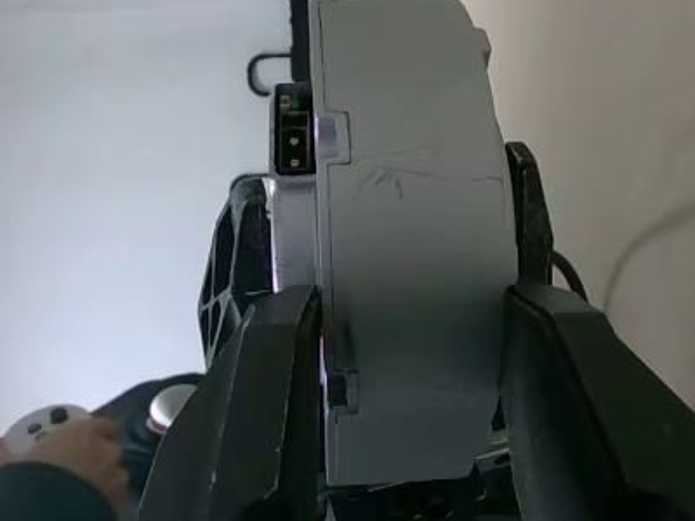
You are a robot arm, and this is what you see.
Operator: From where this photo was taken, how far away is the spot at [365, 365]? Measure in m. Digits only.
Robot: 0.095
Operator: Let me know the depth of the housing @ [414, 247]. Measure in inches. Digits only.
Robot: 3.6
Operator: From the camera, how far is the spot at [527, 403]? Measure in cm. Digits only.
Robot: 8.4
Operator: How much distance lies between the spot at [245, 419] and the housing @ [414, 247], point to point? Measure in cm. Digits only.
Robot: 3.5
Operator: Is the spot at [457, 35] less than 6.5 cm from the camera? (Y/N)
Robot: N
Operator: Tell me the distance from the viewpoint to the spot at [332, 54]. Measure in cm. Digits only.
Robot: 10.1
